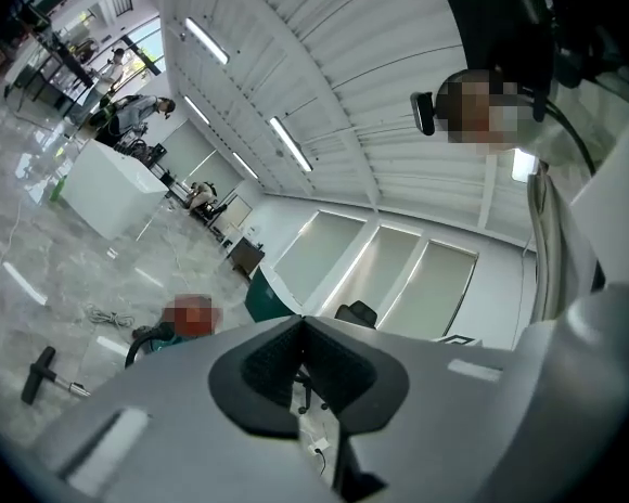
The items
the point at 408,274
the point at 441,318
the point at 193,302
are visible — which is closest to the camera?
the point at 193,302

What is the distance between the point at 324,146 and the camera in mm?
2471

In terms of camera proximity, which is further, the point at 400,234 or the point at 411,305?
the point at 400,234

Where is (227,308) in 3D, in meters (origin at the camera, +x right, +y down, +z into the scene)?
(-1.039, 0.707, 1.781)

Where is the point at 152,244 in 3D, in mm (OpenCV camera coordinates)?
(-1891, -43, 1407)

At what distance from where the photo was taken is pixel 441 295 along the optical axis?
176.2 cm

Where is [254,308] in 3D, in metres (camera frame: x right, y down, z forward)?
(-0.814, 0.796, 2.115)

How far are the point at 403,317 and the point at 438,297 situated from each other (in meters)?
0.495

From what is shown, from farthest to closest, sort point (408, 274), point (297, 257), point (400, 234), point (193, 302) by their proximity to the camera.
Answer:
1. point (297, 257)
2. point (400, 234)
3. point (408, 274)
4. point (193, 302)

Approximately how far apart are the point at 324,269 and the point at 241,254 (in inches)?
79.76

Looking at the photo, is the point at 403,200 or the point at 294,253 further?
the point at 294,253

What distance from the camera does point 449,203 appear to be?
6.016 feet

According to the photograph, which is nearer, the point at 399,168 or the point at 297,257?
the point at 399,168

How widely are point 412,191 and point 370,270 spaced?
134.4cm

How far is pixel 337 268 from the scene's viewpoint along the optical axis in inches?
104.54

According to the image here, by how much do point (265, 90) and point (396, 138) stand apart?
226.7cm

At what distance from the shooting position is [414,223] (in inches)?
93.97

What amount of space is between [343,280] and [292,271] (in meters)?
1.113

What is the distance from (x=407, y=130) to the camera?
1.424 metres

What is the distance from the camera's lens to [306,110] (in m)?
1.955

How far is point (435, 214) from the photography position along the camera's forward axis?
201.3cm

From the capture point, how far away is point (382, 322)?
1972 millimetres

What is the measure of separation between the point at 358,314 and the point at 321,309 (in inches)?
30.72
